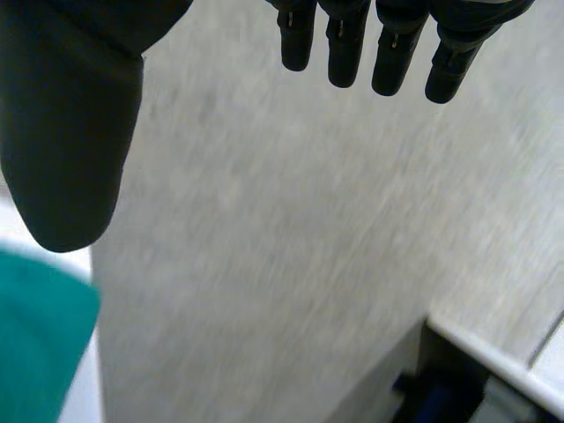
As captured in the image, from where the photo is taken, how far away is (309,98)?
0.64 meters

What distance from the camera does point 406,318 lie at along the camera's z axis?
1046 millimetres

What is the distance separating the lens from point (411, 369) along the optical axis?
1175 millimetres

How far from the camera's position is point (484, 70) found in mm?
828

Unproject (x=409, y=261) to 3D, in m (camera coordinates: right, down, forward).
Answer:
(0.358, 0.145, 0.951)

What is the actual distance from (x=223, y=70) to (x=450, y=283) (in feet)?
3.13

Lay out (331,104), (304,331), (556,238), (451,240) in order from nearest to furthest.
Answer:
(331,104) < (304,331) < (451,240) < (556,238)

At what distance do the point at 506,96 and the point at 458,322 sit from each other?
77.0 centimetres

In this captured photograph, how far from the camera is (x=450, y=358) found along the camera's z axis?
3.902ft

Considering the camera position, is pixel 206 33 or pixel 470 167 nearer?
pixel 206 33

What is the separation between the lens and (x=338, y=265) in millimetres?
826

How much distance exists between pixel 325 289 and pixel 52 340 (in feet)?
2.19

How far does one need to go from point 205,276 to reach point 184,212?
0.14 metres

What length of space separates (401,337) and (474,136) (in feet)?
2.06

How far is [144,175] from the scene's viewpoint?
1.788 feet

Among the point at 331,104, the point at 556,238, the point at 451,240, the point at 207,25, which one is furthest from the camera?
the point at 556,238

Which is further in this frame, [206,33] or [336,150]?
[336,150]

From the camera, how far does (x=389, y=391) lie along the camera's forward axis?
115.1cm

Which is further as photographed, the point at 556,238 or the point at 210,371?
the point at 556,238

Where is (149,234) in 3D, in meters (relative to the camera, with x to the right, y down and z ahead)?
(-0.217, 0.044, 0.581)

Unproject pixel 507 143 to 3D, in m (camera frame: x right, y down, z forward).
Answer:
(0.647, -0.186, 0.976)

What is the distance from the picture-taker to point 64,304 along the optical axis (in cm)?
25.3

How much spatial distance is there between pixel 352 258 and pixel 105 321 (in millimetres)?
540
